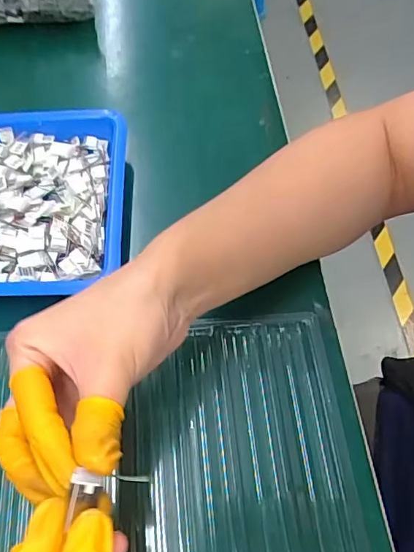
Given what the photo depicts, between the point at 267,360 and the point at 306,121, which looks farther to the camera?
the point at 306,121

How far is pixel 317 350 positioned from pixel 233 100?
0.239 meters

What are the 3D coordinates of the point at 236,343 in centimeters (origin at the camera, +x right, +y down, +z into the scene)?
(1.8, 4.6, 31.2)

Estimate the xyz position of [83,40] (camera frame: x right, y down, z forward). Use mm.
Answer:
(-125, -224, 495)

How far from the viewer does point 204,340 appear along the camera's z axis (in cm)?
31.1

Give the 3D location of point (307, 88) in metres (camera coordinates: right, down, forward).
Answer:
(0.299, -0.573, 1.703)

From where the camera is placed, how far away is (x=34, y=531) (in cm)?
14.7

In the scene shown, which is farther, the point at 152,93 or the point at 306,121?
the point at 306,121

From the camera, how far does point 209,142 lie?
41.5cm

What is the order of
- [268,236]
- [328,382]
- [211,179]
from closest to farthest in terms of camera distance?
[268,236], [328,382], [211,179]

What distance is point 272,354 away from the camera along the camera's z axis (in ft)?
1.020

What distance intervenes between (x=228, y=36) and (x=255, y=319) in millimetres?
307

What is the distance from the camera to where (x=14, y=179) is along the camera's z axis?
0.369 m

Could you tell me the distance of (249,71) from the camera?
46.8 cm

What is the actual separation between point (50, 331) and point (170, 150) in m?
0.238

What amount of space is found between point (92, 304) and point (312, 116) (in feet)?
5.199

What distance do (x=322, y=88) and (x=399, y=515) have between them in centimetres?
156.6

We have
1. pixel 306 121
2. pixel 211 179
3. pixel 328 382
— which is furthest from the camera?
pixel 306 121

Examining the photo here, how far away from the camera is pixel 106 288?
0.221 meters

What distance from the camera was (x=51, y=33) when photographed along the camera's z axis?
49.4 cm

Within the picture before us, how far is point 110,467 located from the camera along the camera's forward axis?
16.2cm

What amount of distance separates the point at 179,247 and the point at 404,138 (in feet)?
0.593

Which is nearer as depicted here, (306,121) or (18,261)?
(18,261)
